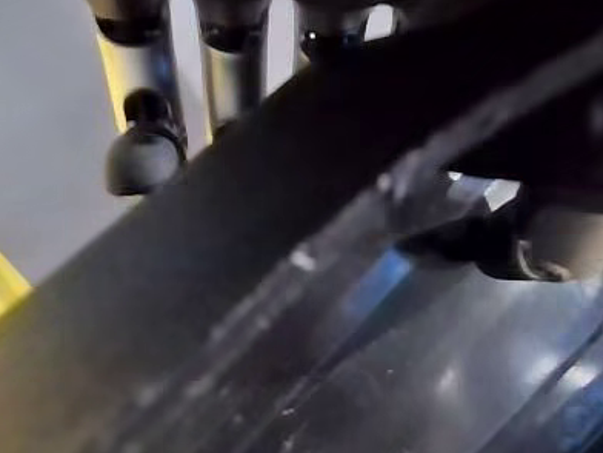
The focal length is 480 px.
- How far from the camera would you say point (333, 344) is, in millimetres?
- Depth: 102 millimeters.
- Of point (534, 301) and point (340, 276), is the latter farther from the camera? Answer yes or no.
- No.
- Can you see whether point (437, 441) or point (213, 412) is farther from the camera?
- That would be point (437, 441).
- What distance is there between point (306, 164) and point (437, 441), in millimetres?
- That's roughly 149 millimeters.
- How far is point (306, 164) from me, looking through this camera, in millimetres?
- That's 63 millimeters.
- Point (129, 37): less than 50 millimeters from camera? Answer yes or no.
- No.
